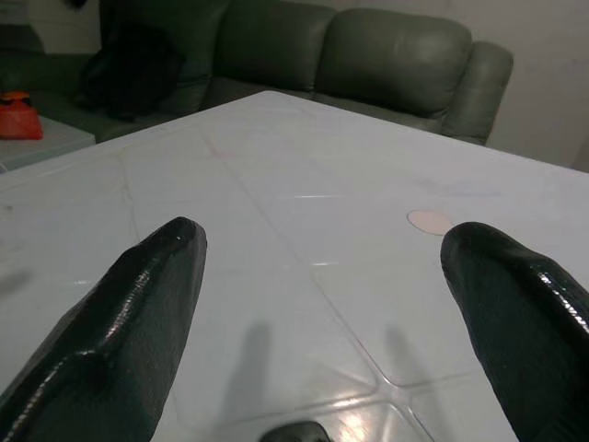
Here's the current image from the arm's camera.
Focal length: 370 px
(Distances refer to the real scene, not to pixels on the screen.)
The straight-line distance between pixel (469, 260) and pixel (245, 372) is 0.146 meters.
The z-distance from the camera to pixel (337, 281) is 0.272 meters.
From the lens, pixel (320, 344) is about 0.219 meters away.
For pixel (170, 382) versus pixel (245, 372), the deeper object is pixel (245, 372).
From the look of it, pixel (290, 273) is 0.272 meters from the camera.
